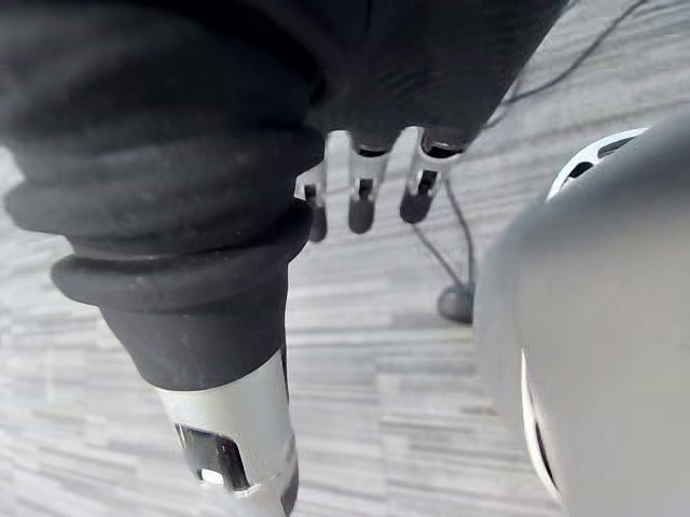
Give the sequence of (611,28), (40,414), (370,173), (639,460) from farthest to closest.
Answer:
(40,414), (611,28), (370,173), (639,460)

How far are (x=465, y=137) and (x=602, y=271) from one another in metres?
0.06

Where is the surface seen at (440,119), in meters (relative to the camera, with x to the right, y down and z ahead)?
(0.024, -0.036, 0.078)

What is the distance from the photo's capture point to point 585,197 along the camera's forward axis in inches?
4.56

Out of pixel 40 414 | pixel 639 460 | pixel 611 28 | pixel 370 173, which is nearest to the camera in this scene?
pixel 639 460

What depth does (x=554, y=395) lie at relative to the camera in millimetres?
119

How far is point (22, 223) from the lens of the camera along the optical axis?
0.154ft

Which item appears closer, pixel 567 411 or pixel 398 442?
pixel 567 411

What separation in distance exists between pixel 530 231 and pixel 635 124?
0.54 metres

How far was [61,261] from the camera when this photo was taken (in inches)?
2.02

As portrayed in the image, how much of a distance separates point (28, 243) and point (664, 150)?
5.389 feet

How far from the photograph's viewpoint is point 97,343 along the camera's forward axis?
967mm

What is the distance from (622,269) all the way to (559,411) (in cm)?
5.7

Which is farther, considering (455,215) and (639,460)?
(455,215)

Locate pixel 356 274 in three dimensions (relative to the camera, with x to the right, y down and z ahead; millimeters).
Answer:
(38, 7, 653)

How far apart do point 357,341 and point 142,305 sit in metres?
0.61

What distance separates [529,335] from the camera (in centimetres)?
13.1

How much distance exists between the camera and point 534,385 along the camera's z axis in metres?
0.13

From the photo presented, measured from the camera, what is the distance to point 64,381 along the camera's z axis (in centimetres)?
101.9

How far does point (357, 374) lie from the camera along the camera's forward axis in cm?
63.4

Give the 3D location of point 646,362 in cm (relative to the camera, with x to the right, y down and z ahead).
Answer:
(8.1, 2.4, 8.5)

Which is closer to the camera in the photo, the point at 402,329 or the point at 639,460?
the point at 639,460

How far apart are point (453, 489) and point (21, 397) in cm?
141.9
